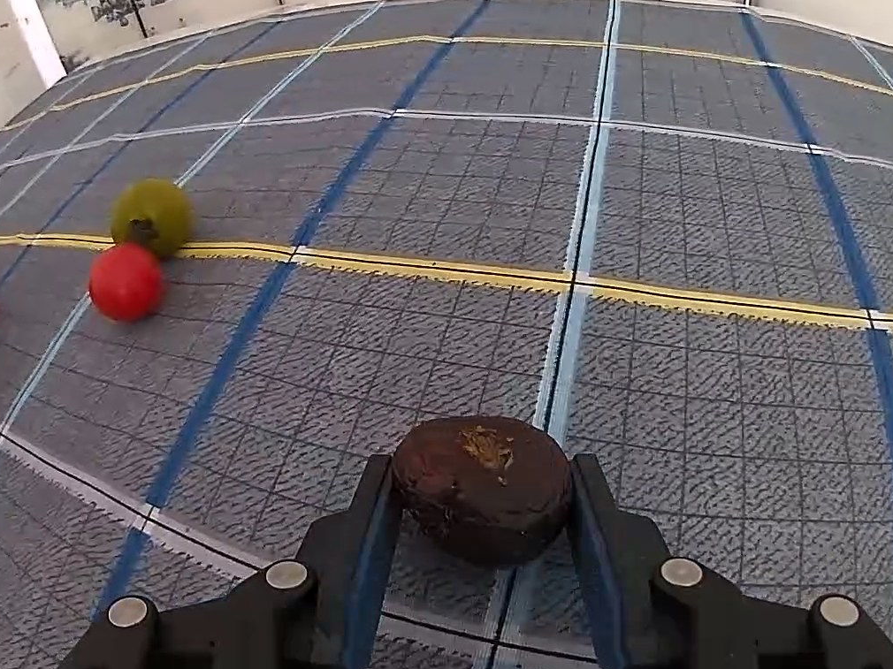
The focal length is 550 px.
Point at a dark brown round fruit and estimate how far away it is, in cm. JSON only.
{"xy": [483, 487], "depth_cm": 10.0}
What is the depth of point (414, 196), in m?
0.21
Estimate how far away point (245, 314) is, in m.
0.18
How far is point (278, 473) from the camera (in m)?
0.14
